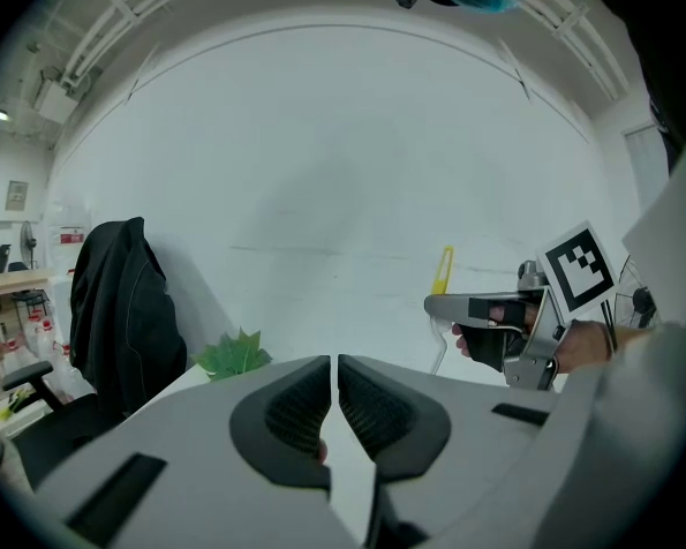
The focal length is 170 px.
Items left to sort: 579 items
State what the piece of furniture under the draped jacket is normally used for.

Sitting on

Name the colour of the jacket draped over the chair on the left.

Black

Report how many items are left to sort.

579 items

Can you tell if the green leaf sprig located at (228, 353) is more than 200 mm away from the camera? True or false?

true

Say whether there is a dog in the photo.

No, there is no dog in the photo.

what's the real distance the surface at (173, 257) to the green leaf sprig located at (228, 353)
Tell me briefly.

Best guess: 473 mm.

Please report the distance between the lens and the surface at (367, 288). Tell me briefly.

Looks like 506 mm.

